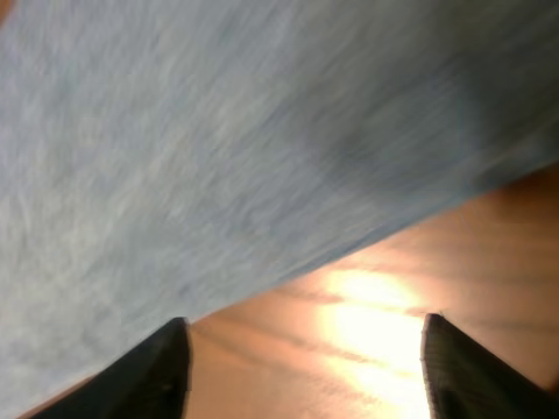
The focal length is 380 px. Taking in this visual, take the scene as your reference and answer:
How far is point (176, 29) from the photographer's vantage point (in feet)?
0.505

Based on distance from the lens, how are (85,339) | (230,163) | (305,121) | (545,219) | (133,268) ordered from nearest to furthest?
(545,219)
(305,121)
(230,163)
(133,268)
(85,339)

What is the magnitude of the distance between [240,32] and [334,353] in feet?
0.443

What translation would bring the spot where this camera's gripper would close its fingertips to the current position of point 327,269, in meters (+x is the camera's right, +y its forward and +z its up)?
(0.014, 0.057, 0.010)

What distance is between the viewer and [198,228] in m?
0.178

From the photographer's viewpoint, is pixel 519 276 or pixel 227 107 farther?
pixel 227 107

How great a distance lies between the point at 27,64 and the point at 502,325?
0.819 ft

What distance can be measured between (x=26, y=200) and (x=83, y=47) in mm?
111

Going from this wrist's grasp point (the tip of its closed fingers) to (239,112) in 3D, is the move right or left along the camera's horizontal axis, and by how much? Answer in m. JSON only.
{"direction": "left", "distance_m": 0.022}

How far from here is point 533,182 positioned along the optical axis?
4.27 inches

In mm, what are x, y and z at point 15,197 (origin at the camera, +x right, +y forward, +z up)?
(-163, 244, 8)

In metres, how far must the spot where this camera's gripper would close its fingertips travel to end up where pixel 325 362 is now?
0.079

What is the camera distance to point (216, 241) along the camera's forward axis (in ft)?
0.575

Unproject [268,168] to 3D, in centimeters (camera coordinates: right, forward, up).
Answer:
(-0.4, 15.2, 1.6)

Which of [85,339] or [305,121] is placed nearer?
[305,121]

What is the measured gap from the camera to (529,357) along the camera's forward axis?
12.3 centimetres

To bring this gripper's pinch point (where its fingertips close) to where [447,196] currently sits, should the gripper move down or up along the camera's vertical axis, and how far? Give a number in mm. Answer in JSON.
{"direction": "up", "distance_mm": 39}

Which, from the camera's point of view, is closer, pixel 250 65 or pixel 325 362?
pixel 250 65

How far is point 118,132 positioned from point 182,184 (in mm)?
43

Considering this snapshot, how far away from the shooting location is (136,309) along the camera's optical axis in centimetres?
21.8

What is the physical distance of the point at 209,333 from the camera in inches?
7.70

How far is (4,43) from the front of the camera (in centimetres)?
20.7

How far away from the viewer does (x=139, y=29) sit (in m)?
0.163

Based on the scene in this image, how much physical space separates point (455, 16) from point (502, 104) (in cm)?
2.9

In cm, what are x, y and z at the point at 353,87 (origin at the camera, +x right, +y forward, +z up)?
(2.5, 12.7, 4.1)

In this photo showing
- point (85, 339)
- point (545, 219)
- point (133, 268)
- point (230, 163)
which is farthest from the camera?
point (85, 339)
